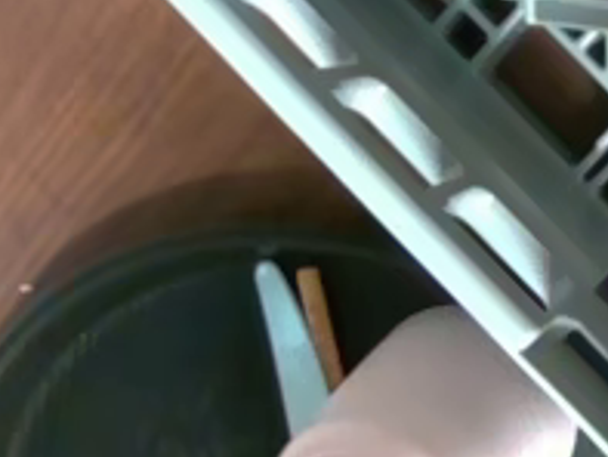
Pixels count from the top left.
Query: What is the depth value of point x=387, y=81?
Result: 10.4 inches
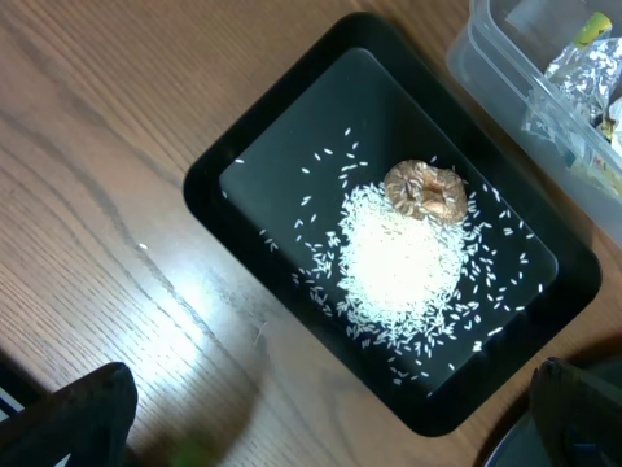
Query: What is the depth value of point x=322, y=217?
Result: 13.0 inches
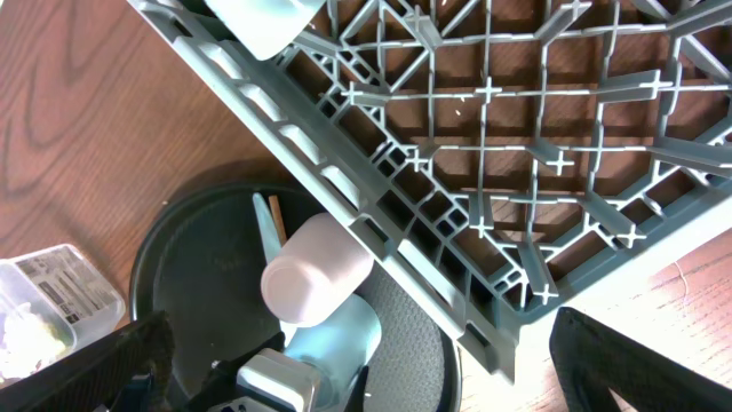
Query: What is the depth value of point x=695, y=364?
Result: 11.2 inches
